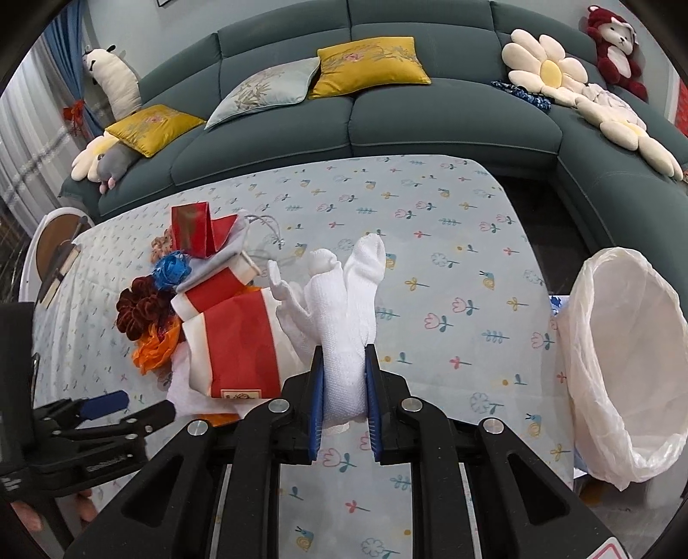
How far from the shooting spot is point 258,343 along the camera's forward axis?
0.17 meters

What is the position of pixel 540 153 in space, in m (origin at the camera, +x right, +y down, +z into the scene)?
(0.609, -0.425, 0.586)

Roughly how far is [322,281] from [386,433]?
77 millimetres

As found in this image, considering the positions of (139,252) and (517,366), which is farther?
(139,252)

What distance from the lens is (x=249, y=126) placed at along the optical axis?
742 mm

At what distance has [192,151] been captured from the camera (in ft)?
2.59

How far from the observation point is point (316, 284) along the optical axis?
12.8cm

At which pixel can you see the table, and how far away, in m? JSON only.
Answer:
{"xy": [452, 267], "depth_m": 0.241}

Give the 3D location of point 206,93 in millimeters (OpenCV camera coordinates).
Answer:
(-755, -1059, 1009)

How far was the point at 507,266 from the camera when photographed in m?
0.23

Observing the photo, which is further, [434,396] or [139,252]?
[139,252]

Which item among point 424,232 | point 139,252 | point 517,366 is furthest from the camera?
point 139,252

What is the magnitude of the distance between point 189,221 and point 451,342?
26.5 centimetres

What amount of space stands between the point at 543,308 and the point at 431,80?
38.78 inches

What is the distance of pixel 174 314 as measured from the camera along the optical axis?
10.05 inches

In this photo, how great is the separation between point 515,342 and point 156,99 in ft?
6.51

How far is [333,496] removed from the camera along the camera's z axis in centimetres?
14.7

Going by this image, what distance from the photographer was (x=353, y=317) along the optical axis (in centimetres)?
12.1
